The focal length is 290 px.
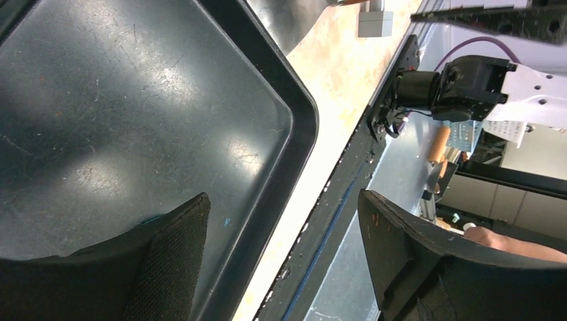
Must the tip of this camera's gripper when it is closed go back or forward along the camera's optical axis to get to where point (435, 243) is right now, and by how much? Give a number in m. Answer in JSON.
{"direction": "back", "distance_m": 0.062}

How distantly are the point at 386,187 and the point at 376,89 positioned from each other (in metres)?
0.218

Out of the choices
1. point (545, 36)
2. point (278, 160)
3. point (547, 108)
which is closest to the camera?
point (545, 36)

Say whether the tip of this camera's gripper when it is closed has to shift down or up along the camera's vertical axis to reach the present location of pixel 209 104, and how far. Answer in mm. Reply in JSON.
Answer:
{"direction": "up", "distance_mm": 62}

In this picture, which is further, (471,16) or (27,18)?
(471,16)

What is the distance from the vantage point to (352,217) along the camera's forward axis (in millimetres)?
476

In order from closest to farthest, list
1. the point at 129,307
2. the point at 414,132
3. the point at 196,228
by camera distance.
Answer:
the point at 129,307
the point at 196,228
the point at 414,132

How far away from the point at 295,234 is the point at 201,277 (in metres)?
0.138

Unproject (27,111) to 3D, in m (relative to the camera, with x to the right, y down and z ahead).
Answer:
(-0.128, -0.024, 0.140)

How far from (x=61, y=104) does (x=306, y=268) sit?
1.129 feet

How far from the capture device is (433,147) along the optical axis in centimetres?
78.6

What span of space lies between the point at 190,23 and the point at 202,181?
11.6cm

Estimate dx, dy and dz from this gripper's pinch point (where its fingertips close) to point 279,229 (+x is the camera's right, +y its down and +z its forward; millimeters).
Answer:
(-11, 60, 183)

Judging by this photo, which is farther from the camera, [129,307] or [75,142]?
[75,142]

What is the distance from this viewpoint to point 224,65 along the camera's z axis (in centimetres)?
22.2

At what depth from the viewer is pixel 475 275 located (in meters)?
0.060

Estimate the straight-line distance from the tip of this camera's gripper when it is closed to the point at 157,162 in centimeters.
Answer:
10.4

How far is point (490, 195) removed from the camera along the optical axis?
3.932 meters

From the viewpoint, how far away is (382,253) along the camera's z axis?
0.372 ft

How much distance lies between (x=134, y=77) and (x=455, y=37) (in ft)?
2.498

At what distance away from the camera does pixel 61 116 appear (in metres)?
0.151

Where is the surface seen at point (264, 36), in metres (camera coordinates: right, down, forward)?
(-0.018, -0.093, 0.216)

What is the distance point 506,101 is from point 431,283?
1.295 feet

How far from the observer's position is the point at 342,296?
52.8cm

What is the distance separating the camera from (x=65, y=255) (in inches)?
6.56

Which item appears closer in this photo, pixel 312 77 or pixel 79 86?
pixel 79 86

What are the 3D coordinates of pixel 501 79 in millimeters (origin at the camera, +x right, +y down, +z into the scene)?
(280, -106, 375)
